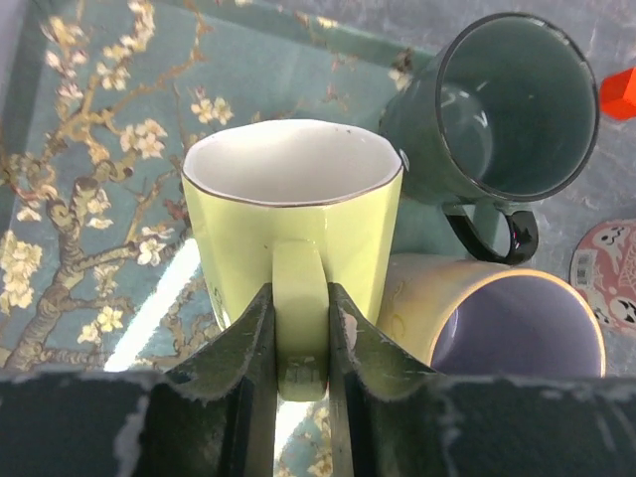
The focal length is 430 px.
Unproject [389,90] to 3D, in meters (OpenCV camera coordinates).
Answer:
(0.047, -0.097, 0.284)

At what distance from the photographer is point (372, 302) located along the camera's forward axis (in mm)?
175

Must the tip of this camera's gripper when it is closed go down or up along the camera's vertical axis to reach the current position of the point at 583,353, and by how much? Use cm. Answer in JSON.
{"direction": "down", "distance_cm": 3.1}

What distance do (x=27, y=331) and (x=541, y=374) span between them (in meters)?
0.278

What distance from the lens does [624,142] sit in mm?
328

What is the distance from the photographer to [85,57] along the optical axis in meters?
0.247

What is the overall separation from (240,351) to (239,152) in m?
0.111

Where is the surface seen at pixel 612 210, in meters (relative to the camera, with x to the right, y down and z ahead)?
(0.223, -0.021, 0.327)

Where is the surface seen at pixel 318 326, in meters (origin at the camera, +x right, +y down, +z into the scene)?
(0.000, 0.021, 0.104)

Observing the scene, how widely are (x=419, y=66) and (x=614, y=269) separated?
185 mm

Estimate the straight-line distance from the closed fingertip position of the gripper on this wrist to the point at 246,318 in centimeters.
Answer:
4.3

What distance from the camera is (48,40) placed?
0.797ft

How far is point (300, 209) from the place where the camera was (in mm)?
140

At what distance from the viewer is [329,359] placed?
0.279ft

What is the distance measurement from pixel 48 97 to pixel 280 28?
0.470 feet

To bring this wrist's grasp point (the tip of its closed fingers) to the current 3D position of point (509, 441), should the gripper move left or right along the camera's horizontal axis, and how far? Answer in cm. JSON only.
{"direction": "right", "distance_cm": 1.9}

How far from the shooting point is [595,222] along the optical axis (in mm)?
324

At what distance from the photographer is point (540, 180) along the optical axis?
22.4cm

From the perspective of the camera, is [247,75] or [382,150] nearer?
[382,150]

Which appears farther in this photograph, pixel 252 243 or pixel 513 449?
pixel 252 243

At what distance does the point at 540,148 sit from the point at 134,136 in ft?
0.768

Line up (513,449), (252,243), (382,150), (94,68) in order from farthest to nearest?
1. (94,68)
2. (382,150)
3. (252,243)
4. (513,449)

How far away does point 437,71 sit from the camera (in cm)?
19.8

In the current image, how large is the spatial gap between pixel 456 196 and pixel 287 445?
0.192 m

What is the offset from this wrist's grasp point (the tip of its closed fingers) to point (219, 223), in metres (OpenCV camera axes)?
(-0.030, -0.024, 0.002)

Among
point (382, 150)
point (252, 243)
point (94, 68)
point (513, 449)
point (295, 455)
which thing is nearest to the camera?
point (513, 449)

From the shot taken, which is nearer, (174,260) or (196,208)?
(196,208)
